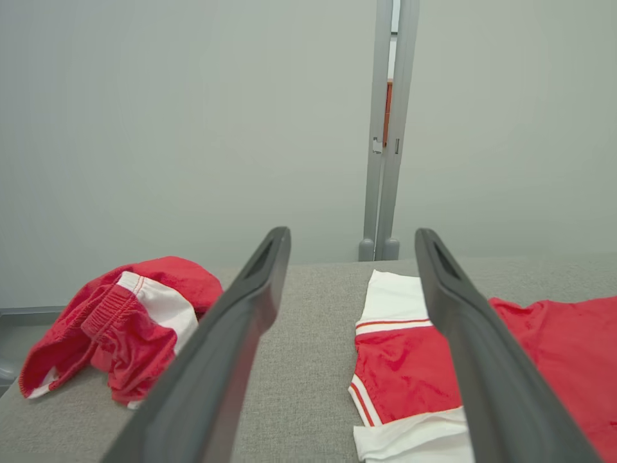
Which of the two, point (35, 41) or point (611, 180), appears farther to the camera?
point (611, 180)

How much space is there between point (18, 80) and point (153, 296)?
65.7 centimetres

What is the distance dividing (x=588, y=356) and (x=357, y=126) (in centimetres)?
56.5

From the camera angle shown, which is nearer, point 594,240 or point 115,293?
point 115,293

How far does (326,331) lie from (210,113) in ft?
1.71

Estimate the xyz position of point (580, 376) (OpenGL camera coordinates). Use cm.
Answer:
(26.8, -14.5, -28.0)

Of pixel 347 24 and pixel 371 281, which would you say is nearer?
pixel 371 281

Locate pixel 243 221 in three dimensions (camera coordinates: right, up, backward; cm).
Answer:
(-15.5, 2.5, -78.7)

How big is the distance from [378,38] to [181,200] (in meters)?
0.56

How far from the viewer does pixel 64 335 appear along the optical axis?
0.31 metres

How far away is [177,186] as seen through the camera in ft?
2.43

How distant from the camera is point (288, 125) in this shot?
0.68 meters

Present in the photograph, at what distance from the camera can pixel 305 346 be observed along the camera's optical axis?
1.147ft

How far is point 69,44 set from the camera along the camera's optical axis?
60.4 centimetres

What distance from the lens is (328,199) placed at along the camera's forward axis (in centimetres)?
76.3

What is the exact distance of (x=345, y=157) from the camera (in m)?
0.72

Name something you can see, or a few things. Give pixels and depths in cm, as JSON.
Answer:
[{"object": "garment", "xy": [599, 366], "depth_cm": 28.7}]

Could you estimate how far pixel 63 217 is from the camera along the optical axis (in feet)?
2.53
